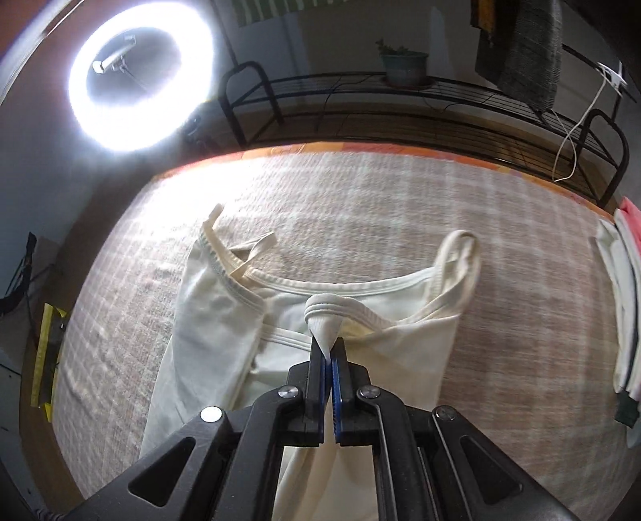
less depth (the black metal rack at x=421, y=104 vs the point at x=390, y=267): the point at x=390, y=267
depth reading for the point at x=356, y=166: 25.3 cm
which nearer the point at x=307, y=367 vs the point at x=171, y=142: the point at x=307, y=367
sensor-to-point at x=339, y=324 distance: 12.0 cm
